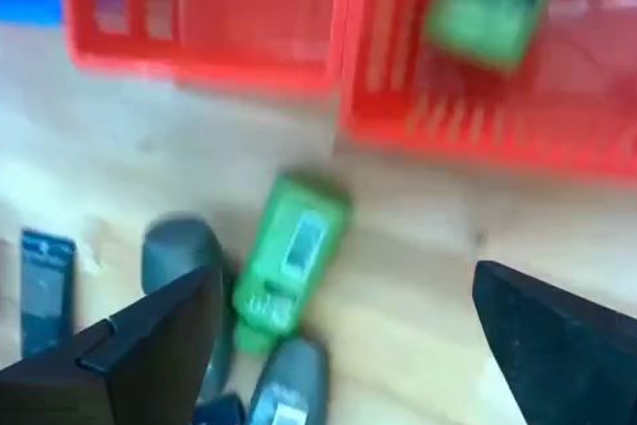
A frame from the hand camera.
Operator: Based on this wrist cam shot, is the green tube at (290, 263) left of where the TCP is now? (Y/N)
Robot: Y
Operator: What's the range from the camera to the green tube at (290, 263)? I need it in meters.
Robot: Its depth is about 0.203 m.
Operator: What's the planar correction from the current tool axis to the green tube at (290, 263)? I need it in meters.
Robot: Shift 0.023 m left and 0.038 m down.
